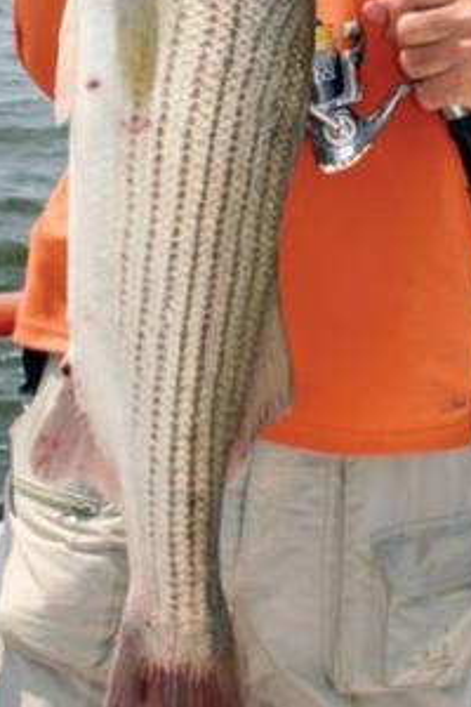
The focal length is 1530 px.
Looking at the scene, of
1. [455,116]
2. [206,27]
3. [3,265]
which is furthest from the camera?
[3,265]

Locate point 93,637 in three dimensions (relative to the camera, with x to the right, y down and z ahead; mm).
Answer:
(-234, 467, 2618)

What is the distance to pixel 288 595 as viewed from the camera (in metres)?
2.77

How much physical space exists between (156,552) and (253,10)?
2.73 feet

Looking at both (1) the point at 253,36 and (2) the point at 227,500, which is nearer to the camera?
(1) the point at 253,36

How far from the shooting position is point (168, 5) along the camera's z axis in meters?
2.07

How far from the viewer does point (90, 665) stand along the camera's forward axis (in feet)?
8.63

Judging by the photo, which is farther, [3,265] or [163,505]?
[3,265]

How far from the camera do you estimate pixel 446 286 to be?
2683 mm

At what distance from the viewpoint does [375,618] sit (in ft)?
9.12

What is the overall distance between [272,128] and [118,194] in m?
0.24

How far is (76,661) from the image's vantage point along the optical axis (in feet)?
8.64

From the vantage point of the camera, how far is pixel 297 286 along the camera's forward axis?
2.60 meters

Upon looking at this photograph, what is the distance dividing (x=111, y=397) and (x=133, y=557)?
0.26 m

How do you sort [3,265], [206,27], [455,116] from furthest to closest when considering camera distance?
1. [3,265]
2. [455,116]
3. [206,27]

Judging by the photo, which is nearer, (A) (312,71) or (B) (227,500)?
(A) (312,71)

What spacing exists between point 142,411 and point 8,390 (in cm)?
741

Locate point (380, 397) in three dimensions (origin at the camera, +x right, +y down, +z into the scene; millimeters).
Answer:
(250, 75, 2654)

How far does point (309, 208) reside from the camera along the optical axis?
8.43 feet

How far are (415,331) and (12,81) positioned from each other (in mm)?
18416

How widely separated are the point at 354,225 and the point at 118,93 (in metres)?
0.63

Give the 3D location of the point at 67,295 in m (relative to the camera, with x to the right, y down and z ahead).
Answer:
(-0.28, -0.10, 2.54)

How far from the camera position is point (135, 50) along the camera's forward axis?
2073mm
